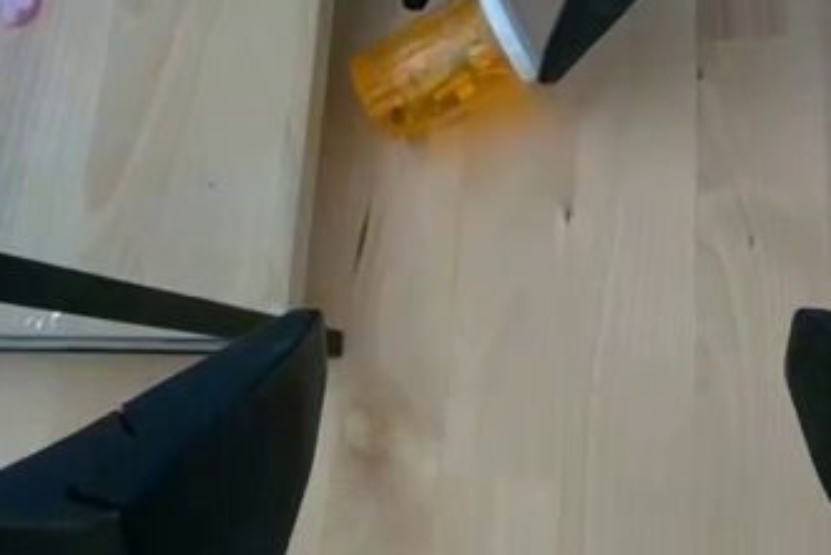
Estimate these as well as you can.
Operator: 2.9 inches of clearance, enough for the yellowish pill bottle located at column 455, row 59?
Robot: Yes
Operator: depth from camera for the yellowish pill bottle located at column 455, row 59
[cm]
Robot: Around 31.4 centimetres
